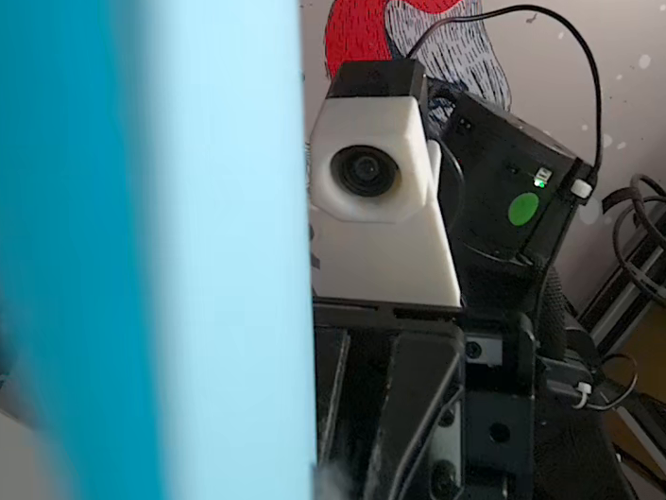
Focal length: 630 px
Query: What's the depth to the spot at pixel (511,26)? No need to be exact.
Result: ~0.61 m
Query: closer to camera: the spot at pixel (454,294) or the spot at pixel (529,281)?
Result: the spot at pixel (454,294)
Query: Would you say the spot at pixel (390,222) sits under 0.09 m away from the camera?
Result: no
Query: How far away does the spot at pixel (382,5) sit from the point where this was shot? No need to be exact.
Result: ~0.60 m
Query: Figure out whether the spot at pixel (641,110) or the spot at pixel (370,115) is nearer the camera.
Result: the spot at pixel (370,115)
Query: Please compute the straight-line distance between the spot at pixel (370,115) and the spot at pixel (454,294). No need to be exact.
Result: ~0.07 m
